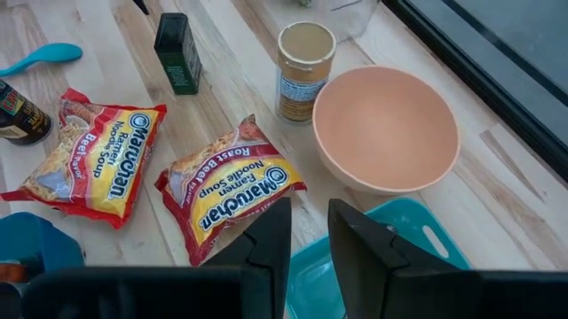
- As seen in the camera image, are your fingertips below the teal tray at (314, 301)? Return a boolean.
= false
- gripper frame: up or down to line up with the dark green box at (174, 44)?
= up
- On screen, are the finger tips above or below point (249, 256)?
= above
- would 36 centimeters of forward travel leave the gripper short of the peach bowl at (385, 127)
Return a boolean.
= false
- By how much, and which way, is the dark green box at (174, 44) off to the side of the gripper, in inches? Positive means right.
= -5.1
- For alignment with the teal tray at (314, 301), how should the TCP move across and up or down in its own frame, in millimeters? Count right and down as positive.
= (+18, +169)
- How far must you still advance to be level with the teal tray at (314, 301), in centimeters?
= 11.5
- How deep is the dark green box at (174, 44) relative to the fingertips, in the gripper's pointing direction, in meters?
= 0.241
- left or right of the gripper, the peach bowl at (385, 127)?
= right
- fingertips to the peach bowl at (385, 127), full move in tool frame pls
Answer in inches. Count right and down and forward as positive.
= (+4.4, +1.2, +9.8)
